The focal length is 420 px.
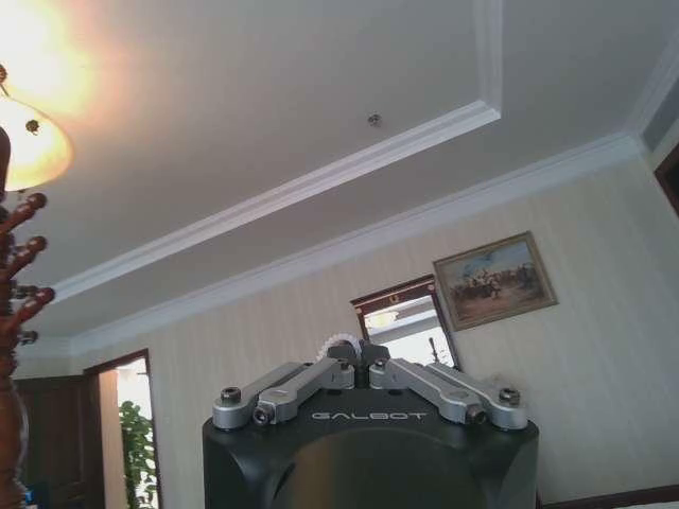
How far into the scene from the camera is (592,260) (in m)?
3.138

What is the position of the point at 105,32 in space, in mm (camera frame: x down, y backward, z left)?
(-880, -1596, 890)

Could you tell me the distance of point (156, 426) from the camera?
4.189 meters

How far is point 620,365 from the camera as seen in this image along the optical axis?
9.584 ft

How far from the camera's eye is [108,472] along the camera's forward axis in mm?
4486

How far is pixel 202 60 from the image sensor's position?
1.832 meters

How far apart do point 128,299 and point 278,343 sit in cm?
153.6

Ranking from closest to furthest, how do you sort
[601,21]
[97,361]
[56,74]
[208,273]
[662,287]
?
[56,74] < [601,21] < [662,287] < [208,273] < [97,361]

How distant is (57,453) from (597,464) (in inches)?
186.83

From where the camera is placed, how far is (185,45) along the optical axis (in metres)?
1.737

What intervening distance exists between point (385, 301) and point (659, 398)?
2022mm

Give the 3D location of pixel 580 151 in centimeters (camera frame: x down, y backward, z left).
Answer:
(-86.9, -332.6, -198.9)

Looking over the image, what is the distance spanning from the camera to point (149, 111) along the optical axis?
202.9 centimetres

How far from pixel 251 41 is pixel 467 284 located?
2463mm

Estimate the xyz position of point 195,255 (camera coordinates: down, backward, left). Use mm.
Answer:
(-27, -3451, 1156)

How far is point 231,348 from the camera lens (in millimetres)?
4081

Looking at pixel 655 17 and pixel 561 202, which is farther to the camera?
pixel 561 202

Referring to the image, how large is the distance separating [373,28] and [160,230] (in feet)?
7.093

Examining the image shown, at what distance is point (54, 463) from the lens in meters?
4.015

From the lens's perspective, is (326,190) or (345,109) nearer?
(345,109)

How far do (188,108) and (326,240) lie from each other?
1.989 metres

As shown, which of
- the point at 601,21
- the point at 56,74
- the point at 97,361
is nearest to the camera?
the point at 56,74
